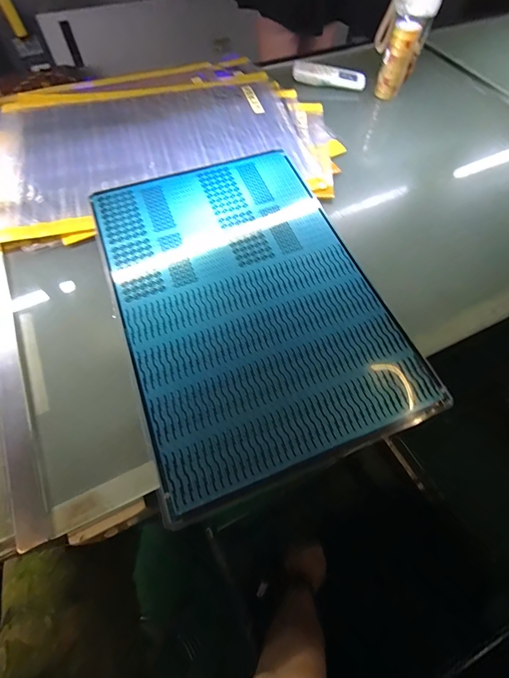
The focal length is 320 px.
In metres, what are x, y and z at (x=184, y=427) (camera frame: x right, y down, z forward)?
(-0.081, 0.103, 0.370)

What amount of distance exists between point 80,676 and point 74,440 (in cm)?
45.4

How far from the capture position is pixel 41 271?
0.730 metres

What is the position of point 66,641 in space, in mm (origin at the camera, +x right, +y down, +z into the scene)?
(-219, 351, 369)

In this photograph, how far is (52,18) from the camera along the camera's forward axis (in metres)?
1.108

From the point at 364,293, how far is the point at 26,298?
2.402 ft

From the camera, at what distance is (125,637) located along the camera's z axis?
0.417m

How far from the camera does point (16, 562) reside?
0.416 meters

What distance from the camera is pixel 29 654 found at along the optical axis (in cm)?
36.2

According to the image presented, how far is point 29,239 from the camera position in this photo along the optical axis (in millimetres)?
484

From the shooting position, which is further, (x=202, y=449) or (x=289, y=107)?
(x=289, y=107)

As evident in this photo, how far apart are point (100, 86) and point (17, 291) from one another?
47.9 centimetres

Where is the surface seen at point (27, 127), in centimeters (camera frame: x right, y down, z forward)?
(-43.3, -40.2, 60.6)

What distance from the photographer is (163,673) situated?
30.18 inches

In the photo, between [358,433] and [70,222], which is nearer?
[358,433]

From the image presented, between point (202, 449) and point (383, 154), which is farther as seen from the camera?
point (383, 154)

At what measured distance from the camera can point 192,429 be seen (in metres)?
0.369

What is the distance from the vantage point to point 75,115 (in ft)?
2.052

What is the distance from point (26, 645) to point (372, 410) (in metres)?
0.486

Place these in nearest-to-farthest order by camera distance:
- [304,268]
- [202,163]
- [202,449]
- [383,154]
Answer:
[202,449] < [304,268] < [202,163] < [383,154]

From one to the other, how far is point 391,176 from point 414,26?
303 mm

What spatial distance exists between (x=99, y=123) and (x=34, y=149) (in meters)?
0.129

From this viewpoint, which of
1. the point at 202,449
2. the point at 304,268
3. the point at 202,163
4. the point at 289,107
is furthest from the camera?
the point at 289,107
